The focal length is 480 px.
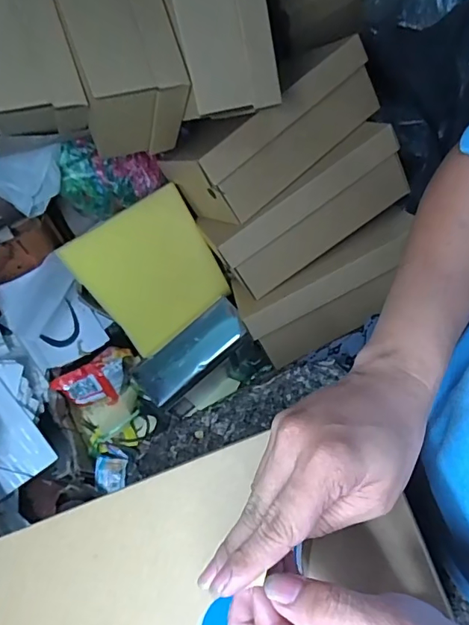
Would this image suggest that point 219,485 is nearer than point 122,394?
Yes

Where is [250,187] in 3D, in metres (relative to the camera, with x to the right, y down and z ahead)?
(0.036, -0.226, 0.933)

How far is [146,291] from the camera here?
2.887 ft

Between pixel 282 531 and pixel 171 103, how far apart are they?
2.005ft

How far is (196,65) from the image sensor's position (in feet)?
2.195

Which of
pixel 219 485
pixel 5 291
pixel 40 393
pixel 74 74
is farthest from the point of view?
pixel 5 291

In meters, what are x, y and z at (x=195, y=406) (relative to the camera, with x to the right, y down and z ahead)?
(-0.077, 0.198, 0.986)

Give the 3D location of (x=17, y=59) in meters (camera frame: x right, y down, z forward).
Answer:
(-0.259, -0.303, 0.668)

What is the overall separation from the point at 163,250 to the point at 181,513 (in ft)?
1.970

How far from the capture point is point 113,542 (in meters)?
0.365

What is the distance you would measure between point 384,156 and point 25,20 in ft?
1.702

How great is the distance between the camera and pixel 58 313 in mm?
1007

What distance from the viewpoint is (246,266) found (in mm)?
812

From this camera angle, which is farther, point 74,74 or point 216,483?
point 74,74

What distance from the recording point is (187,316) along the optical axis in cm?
91.6

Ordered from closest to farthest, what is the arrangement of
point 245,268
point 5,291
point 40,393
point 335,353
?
point 335,353
point 245,268
point 40,393
point 5,291

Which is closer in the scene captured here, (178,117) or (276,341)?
(178,117)

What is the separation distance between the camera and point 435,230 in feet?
1.086

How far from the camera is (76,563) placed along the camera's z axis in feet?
1.213

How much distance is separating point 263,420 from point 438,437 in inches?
7.56

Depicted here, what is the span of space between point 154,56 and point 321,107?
0.890ft

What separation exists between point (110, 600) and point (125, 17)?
26.09 inches

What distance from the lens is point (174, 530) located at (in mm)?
352
